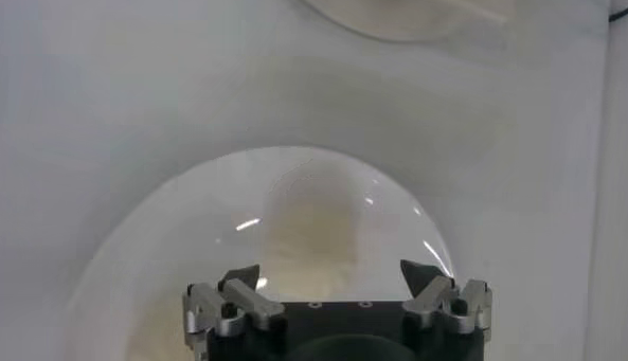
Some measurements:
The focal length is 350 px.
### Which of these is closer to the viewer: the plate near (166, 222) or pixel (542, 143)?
The plate near (166, 222)

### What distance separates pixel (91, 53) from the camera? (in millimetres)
About 256 millimetres

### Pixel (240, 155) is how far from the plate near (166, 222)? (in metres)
About 0.073 metres

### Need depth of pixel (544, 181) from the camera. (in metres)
About 0.381 metres

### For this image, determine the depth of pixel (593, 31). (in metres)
About 0.411 metres

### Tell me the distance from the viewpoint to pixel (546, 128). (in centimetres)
About 38.4 centimetres

